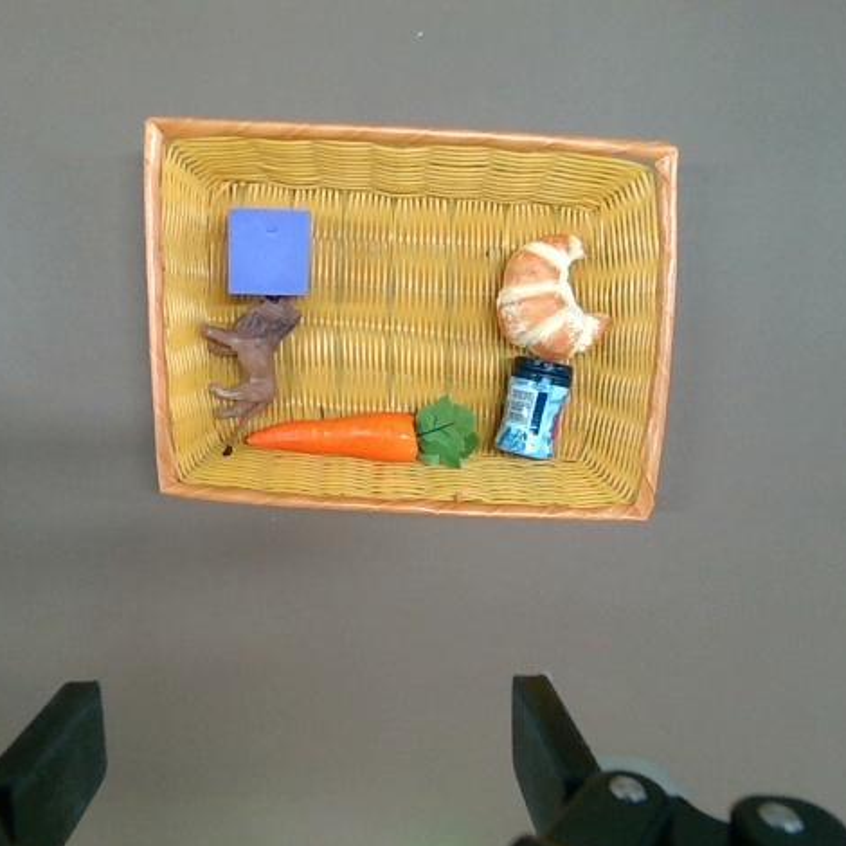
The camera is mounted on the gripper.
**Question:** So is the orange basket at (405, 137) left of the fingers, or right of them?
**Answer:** right

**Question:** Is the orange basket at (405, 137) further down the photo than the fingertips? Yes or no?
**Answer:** no

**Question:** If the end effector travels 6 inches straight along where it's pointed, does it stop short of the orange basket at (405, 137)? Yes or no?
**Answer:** yes

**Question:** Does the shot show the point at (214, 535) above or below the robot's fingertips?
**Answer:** above

